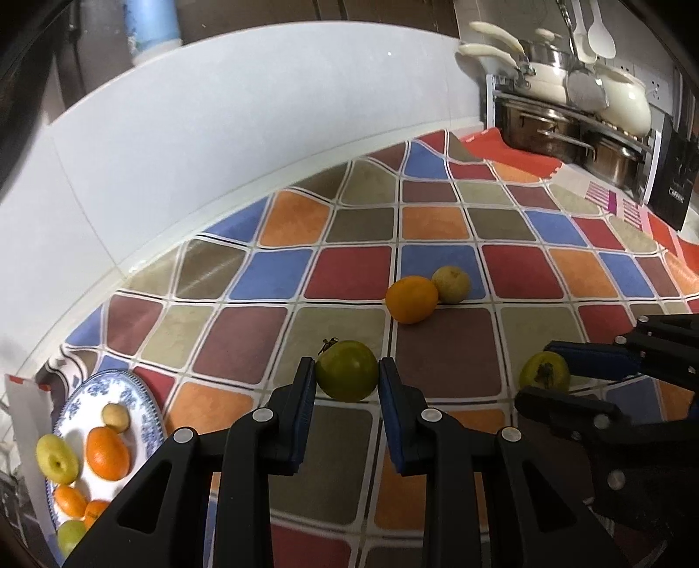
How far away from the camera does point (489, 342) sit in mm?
156

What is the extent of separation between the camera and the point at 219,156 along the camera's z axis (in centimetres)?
23.3

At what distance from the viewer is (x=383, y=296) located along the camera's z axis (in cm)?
20.0

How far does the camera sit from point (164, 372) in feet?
0.59

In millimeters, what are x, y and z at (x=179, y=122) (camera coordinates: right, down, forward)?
(-164, -171, 184)

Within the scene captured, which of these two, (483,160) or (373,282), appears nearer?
(373,282)

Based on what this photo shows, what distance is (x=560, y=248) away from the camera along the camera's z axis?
0.20 metres

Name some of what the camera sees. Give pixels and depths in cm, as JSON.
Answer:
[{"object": "white tiled wall", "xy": [218, 130], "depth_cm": 21.6}, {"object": "checkered cloth", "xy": [358, 271], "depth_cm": 22.4}, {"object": "pale yellow fruit", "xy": [451, 284], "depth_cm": 16.8}, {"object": "green persimmon", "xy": [347, 371], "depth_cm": 11.2}, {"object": "blue-and-white plate", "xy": [140, 393], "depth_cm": 15.3}]

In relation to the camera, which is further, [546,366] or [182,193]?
[182,193]

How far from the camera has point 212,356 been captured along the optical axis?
184 mm

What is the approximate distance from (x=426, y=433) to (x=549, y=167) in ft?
1.76

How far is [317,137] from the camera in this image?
29.2 centimetres

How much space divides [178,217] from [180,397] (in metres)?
0.19

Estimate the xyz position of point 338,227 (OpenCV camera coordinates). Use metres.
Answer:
(-0.008, -0.073, 0.277)

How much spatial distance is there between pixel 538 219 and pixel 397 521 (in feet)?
1.03

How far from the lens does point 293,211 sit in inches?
11.04

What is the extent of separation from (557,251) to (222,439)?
29.5 centimetres

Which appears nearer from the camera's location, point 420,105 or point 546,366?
point 546,366
